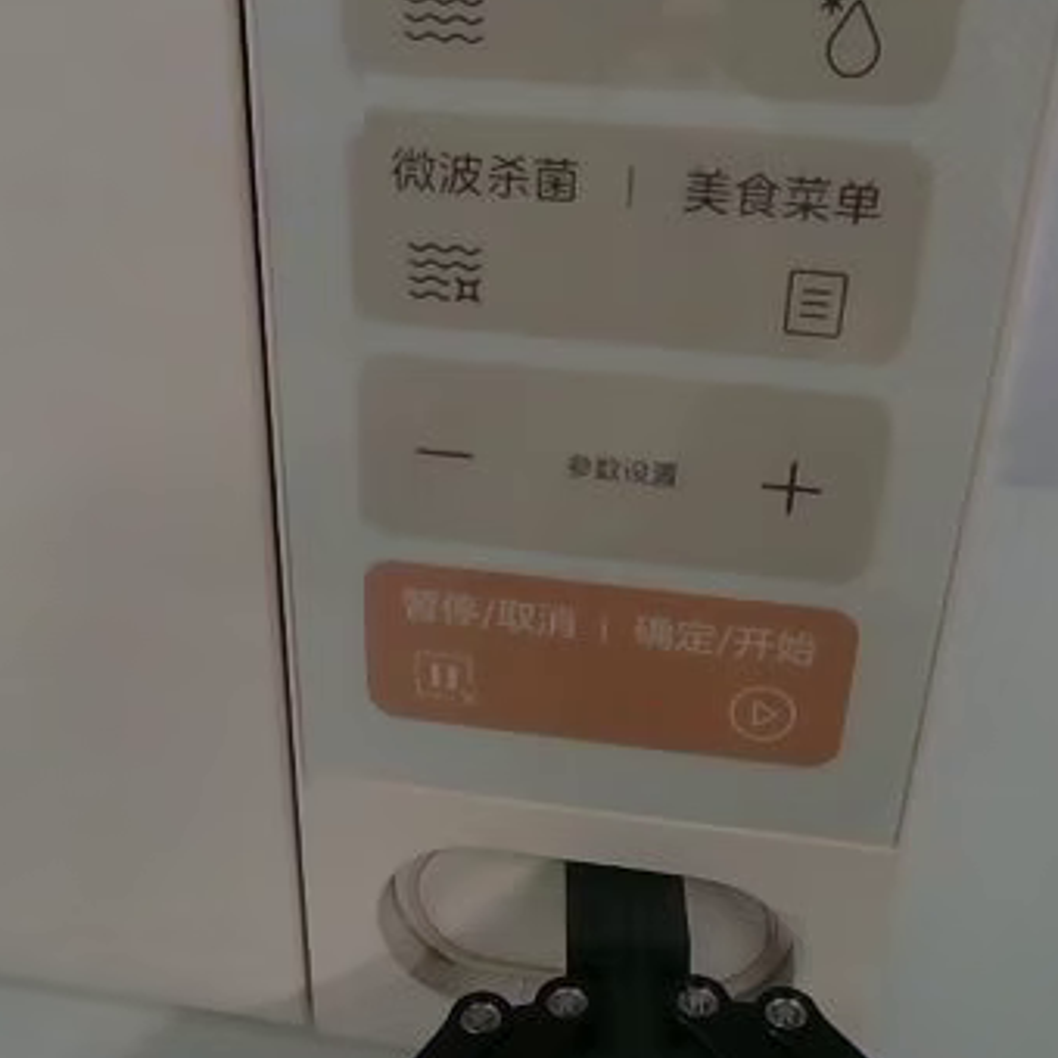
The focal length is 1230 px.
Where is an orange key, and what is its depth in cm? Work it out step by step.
Pixel: (611, 661)
Edges: (365, 638), (850, 692)
Span in the image = √((850 − 365)² + (692 − 638)²) = 488 px
Actual span ≈ 5.8 cm
Depth = focal length × actual span / span in the image = 1230 × 5.8 / 488 = 14.6 cm
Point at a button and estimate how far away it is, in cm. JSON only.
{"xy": [474, 900], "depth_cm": 16.9}
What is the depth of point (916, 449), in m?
0.129
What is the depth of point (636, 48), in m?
0.115
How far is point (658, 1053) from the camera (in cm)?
13.4
